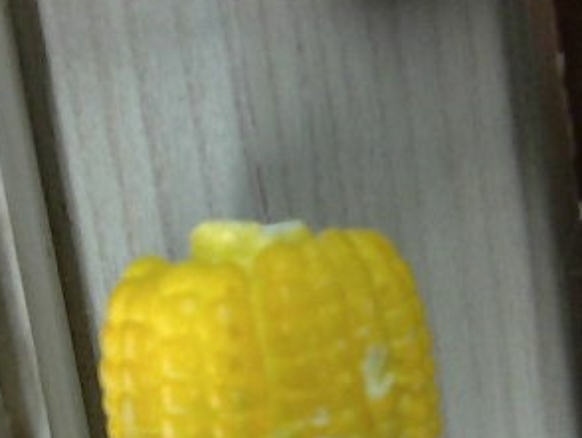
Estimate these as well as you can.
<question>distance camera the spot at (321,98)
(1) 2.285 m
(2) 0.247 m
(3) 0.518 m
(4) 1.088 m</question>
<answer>(2)</answer>
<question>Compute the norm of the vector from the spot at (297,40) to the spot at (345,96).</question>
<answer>0.019 m</answer>
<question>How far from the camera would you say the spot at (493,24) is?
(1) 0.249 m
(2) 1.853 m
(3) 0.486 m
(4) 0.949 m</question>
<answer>(1)</answer>
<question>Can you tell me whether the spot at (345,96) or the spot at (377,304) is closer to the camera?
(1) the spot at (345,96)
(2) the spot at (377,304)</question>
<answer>(2)</answer>
